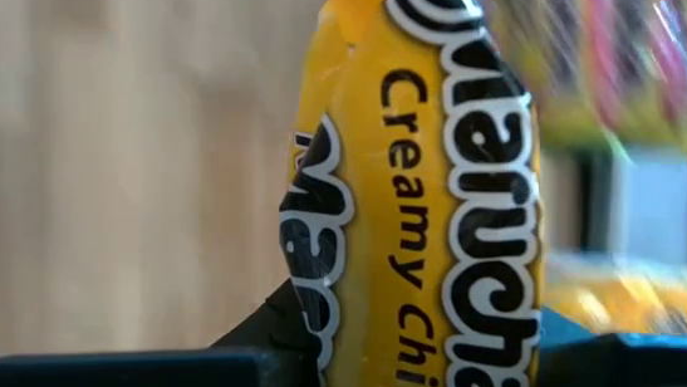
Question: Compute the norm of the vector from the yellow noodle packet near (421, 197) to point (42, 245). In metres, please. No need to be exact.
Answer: approx 0.25 m

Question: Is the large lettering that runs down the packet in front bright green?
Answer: No, it's black with a white outline.

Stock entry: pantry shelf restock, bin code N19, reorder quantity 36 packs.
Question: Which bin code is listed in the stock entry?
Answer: The listed bin code is N19.

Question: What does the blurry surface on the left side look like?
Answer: It looks like light brown wood with a plank-like pattern.

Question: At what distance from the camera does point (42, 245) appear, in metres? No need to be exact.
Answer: Roughly 0.23 m from the viewpoint.

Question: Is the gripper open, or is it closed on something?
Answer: Closed on a packet.

